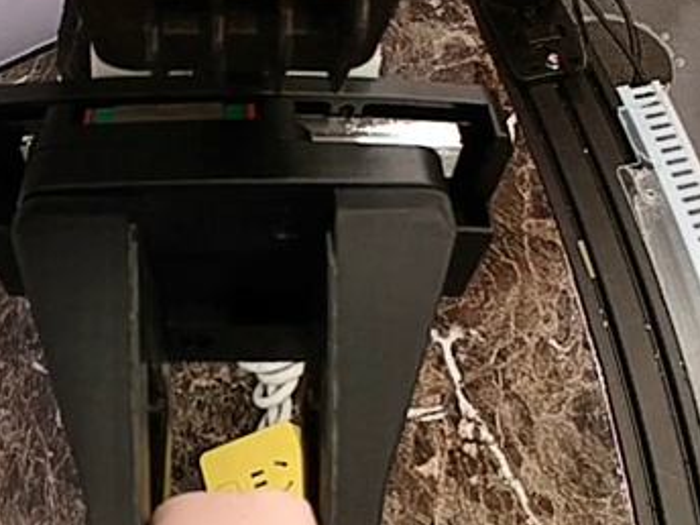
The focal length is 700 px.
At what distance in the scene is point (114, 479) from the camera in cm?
9.5

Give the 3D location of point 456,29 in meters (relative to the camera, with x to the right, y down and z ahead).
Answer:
(0.098, -0.206, 0.595)

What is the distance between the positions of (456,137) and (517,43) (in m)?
0.481

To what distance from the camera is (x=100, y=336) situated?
99 millimetres

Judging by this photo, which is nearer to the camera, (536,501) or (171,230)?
(171,230)

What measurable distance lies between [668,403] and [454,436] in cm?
14.7

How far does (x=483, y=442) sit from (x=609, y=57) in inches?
13.27

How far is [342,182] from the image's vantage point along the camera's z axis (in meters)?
0.111

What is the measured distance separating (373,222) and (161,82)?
44mm

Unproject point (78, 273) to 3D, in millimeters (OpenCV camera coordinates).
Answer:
(-41, 1, 101)

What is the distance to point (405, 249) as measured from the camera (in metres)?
0.110

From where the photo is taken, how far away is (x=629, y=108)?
0.522m

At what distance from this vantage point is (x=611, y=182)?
1.642 feet

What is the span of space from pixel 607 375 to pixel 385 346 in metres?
0.380

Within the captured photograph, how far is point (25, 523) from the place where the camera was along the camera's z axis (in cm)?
47.1

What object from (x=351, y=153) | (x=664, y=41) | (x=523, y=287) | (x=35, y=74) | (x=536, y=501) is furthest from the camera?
(x=35, y=74)

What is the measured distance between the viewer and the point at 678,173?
1.610 feet

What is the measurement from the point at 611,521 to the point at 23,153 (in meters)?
0.403

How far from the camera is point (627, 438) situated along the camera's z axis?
425 mm

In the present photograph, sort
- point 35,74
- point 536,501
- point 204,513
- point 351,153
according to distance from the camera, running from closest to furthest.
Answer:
point 204,513 < point 351,153 < point 536,501 < point 35,74

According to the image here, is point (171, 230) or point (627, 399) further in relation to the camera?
point (627, 399)

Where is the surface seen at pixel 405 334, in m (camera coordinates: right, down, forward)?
(0.009, 0.011, 0.108)

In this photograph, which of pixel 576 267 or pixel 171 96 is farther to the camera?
pixel 576 267
